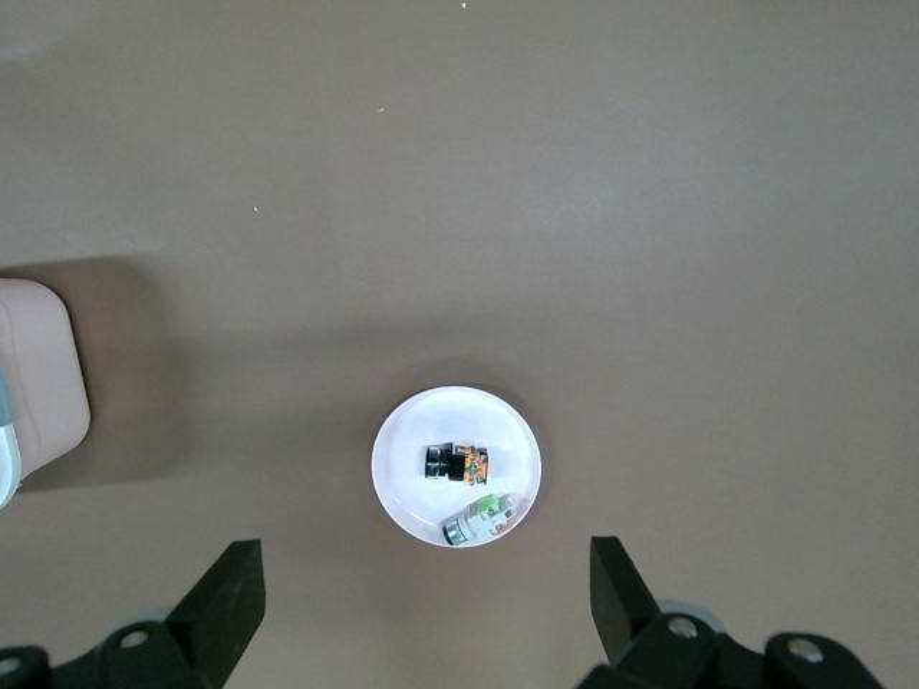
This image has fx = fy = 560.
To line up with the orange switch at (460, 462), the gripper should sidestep right.
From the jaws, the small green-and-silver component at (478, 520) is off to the right as seen in the photo.
